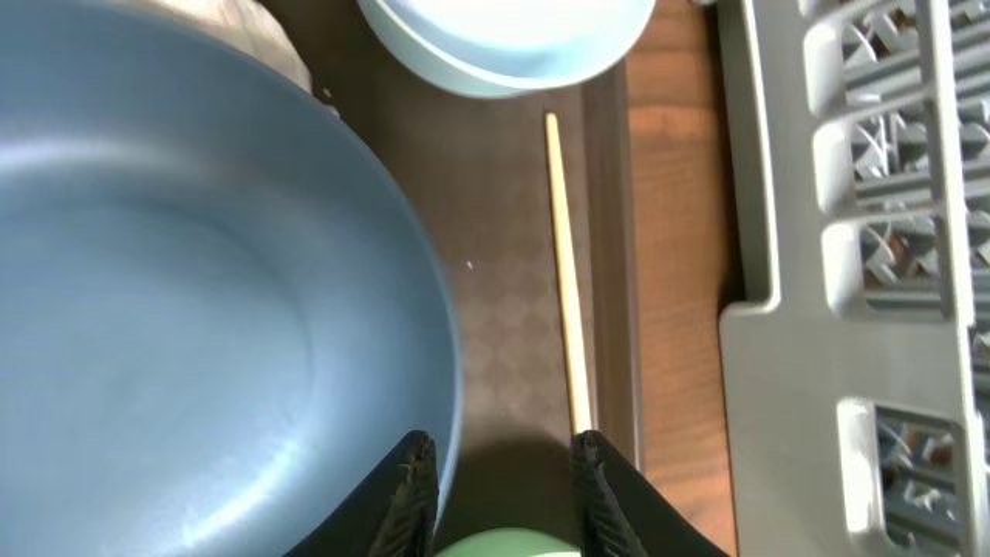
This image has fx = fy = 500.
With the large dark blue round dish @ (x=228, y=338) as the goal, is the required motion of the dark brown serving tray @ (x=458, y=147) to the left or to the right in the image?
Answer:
Left
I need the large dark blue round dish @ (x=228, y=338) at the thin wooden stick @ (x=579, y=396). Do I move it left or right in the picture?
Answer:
Right
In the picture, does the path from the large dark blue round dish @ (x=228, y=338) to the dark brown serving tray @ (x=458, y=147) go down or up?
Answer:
Up
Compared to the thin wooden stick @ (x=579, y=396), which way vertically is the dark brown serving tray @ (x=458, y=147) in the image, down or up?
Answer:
Up
